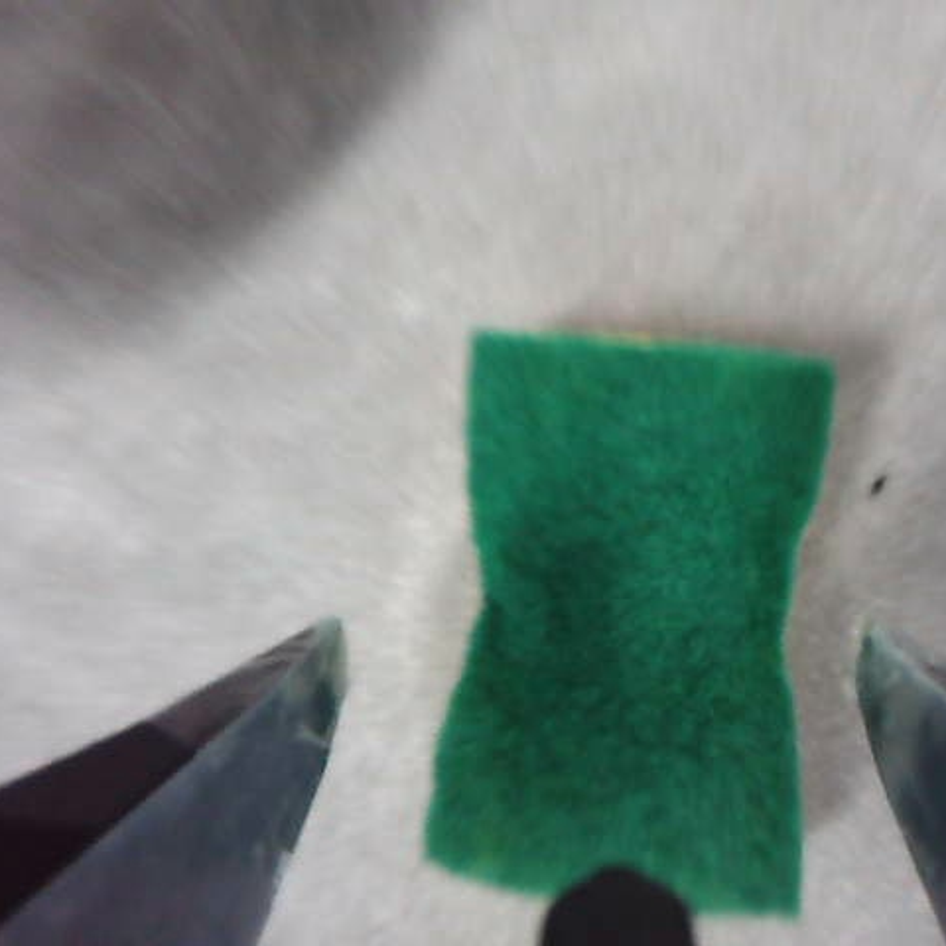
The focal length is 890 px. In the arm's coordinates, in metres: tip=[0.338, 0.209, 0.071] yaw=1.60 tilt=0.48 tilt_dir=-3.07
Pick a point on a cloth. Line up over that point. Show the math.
Cloth: pixel (637, 661)
Where the gripper would land: (603, 629)
Error right in the image ~ 0.007 m
Error up in the image ~ -0.005 m
Image right, in the arm's axes = (cos(yaw), sin(yaw)) = (cos(1.60), sin(1.60)) = (-0.029, 1.000)
Image up, in the arm's axes = (-sin(yaw), cos(yaw)) = (-1.000, -0.029)
Move = error right * image right + error up * image up = 0.007 * (-0.029, 1.000) + (-0.005) * (-1.000, -0.029) = (0.005, 0.007) m
Target = tip + move = (0.338, 0.209) + (0.005, 0.007) = (0.343, 0.216) m
Distance to move = sqrt(0.005**2 + 0.007**2) = 0.009 m
Already lined up (within 0.02 m)? 0.009 < 0.02, so yes
